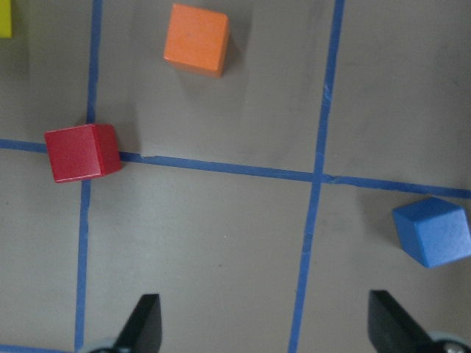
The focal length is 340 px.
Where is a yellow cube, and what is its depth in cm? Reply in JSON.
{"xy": [4, 18], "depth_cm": 33.4}
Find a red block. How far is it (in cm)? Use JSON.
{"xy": [82, 151], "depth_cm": 31.4}
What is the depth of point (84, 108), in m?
0.358
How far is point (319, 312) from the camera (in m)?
0.388
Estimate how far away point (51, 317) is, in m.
0.390
